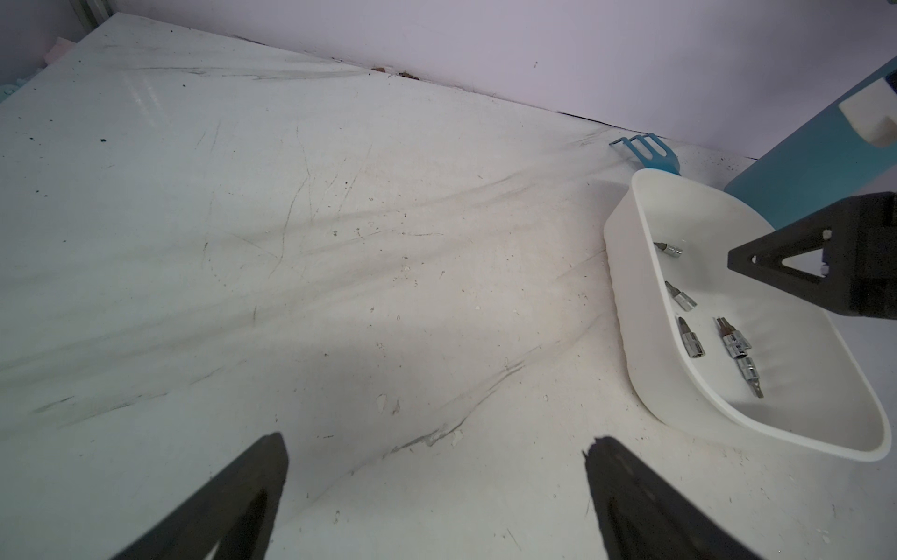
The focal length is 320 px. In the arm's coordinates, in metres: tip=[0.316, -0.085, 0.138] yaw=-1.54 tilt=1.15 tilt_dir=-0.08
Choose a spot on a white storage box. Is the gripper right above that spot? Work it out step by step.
White storage box: pixel (786, 333)
Going straight down, the gripper lands at: (395, 495)
Gap right in the image: about 0.341 m
Gap up in the image: about 0.116 m
Image right, in the arm's axes = (cos(yaw), sin(yaw)) = (cos(-1.54), sin(-1.54)) = (0.031, -1.000)
Image up, in the arm's axes = (-sin(yaw), cos(yaw)) = (1.000, 0.031)
Move = gap right * image right + gap up * image up = 0.341 * (0.031, -1.000) + 0.116 * (1.000, 0.031) = (0.127, -0.337) m
New position = tip + move = (0.316, -0.085) + (0.127, -0.337) = (0.443, -0.422) m
Distance to move = sqrt(0.127^2 + (-0.337)^2) = 0.360 m
Lined up (within 0.02 m)? 0.360 >= 0.02, so no
